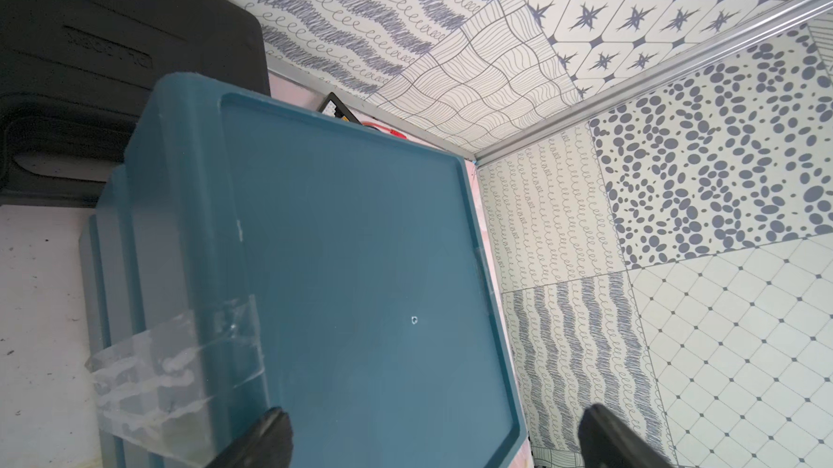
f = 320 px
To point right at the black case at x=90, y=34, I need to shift 23.2 cm to the left and 11.1 cm up.
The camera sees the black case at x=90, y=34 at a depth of 21.1 cm.
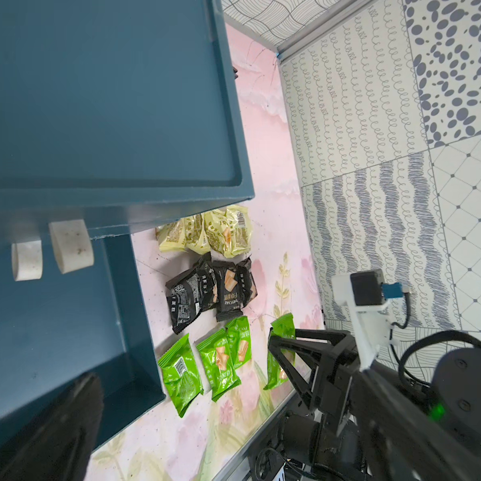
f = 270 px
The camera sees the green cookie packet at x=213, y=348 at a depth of 38.9 cm.
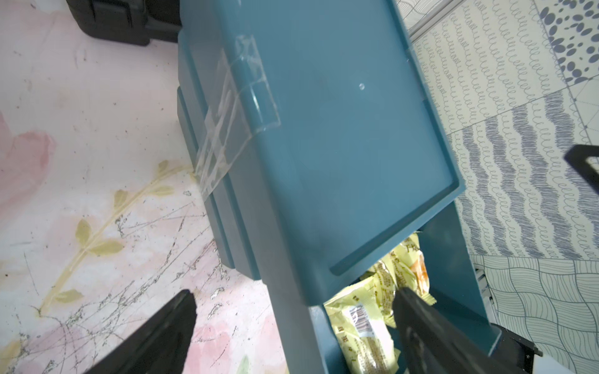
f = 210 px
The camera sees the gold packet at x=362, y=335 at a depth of 16.9 cm.
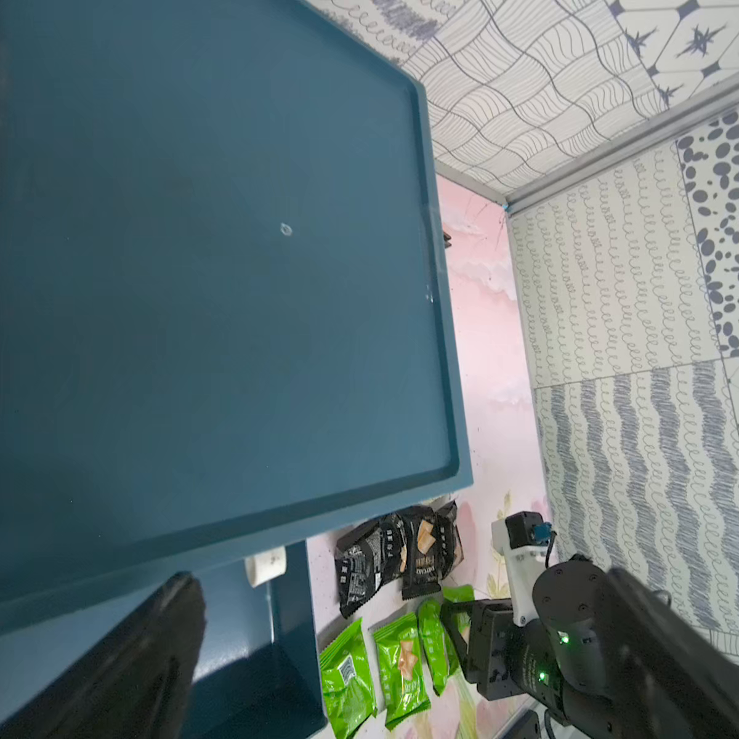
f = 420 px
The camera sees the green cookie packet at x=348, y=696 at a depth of 36.1 cm.
